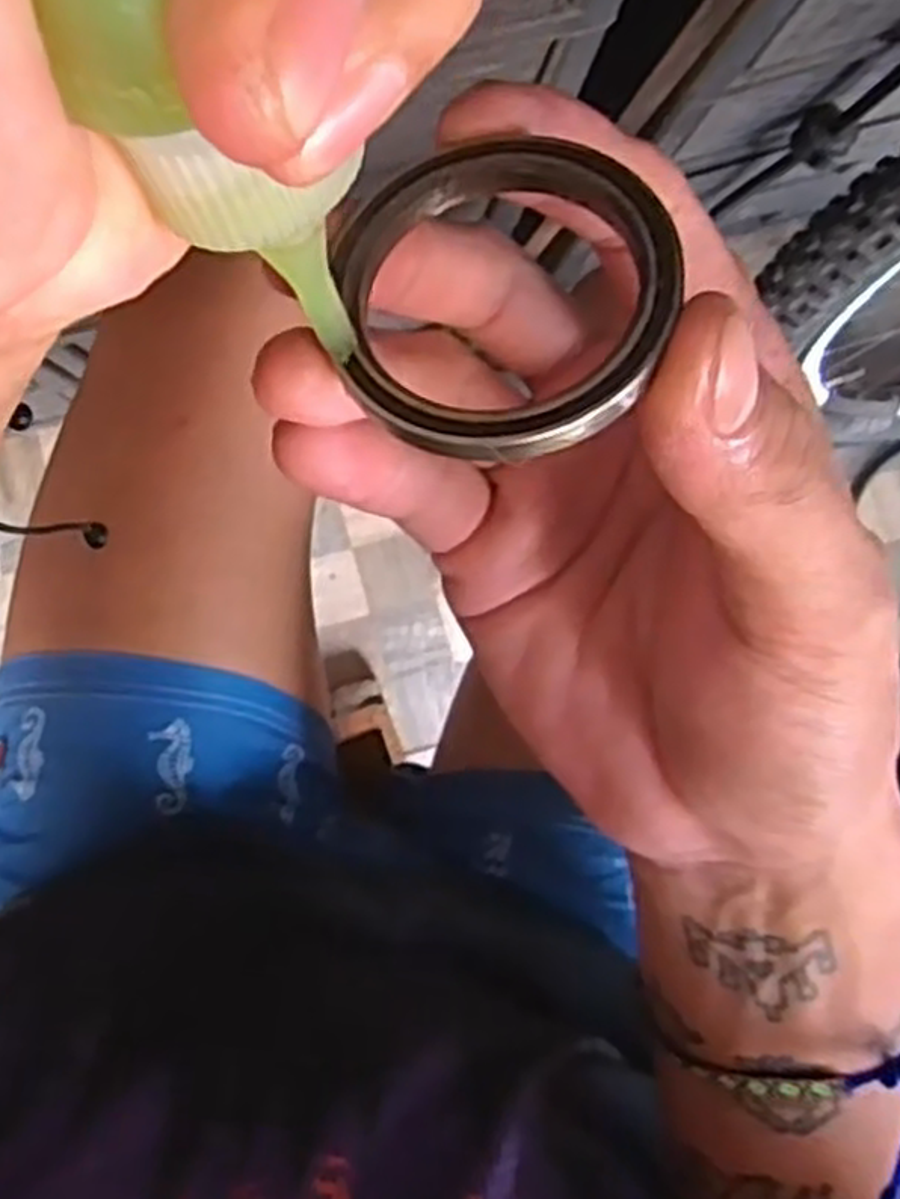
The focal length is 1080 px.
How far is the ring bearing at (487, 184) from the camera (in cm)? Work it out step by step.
Edge pixels: (332, 278), (684, 278)
True size ≈ 5.0 cm
Apparent size = 684 - 332 = 352 px
Distance from the camera = focal length × true size / apparent size = 1080 × 5.0 / 352 = 15.3 cm
